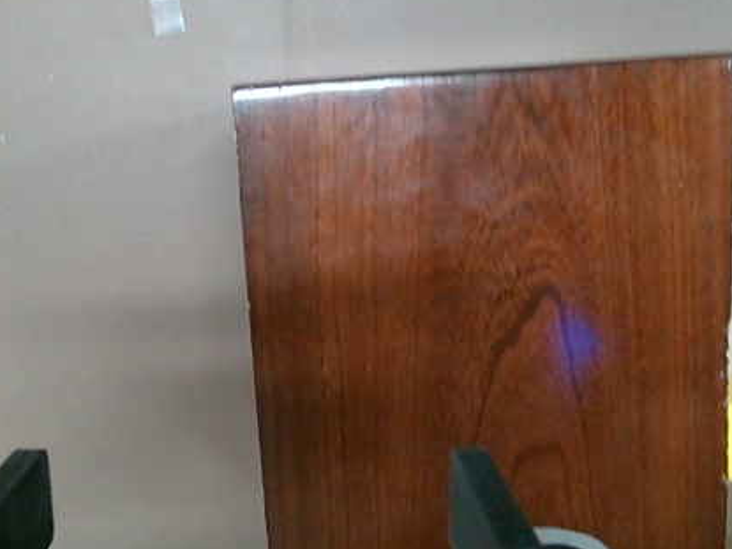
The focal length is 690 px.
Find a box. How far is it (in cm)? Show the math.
Position in the image: (494, 336)
Edge pixels: (254, 373), (728, 342)
Apparent size = √((728 − 254)² + (373 − 342)²) = 475 px
Physical size ≈ 25.2 cm
Distance from the camera = focal length × physical size ÷ apparent size = 690 × 25.2 ÷ 475 = 36.6 cm
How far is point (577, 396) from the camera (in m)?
0.36
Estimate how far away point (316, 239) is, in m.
0.35
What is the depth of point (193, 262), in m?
0.56
